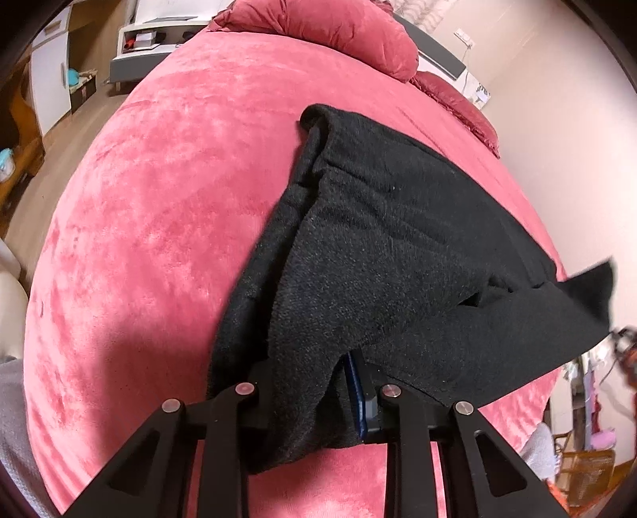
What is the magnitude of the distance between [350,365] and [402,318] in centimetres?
6.2

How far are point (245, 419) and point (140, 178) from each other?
0.595ft

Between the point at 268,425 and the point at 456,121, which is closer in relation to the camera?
the point at 268,425

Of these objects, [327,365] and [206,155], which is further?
[206,155]

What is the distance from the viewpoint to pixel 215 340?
0.374ft

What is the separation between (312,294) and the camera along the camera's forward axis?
0.362 feet

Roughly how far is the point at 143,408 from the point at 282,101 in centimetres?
33.3

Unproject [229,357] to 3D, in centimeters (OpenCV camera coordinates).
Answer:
(-4.3, 4.3, 11.1)

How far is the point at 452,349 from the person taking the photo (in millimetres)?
150

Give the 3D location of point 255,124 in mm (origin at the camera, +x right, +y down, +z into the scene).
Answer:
(-61, -150, 209)

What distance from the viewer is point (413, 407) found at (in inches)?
2.62

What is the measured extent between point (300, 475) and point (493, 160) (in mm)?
1192

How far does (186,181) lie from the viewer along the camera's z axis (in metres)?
0.153

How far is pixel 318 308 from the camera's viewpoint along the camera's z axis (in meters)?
0.106

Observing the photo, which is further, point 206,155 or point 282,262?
point 206,155

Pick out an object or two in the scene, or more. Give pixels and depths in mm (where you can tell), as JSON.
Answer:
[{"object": "red bed cover", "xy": [159, 199], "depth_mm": 140}, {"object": "white low cabinet", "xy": [143, 40]}]

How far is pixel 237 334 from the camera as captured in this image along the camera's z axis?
11.6cm

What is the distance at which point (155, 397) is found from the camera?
0.095 metres
